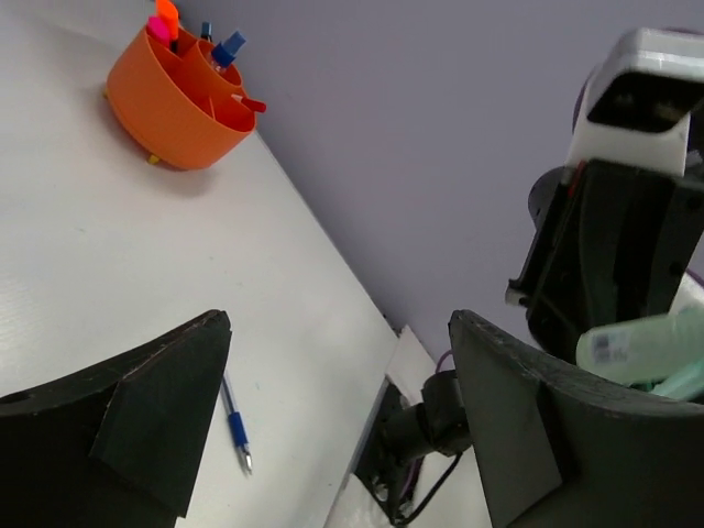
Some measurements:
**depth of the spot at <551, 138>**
around 68.2cm

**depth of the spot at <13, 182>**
around 33.2cm

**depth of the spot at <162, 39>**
around 43.6cm

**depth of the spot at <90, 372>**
around 9.0cm

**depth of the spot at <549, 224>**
around 23.8cm

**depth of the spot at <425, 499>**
around 52.1cm

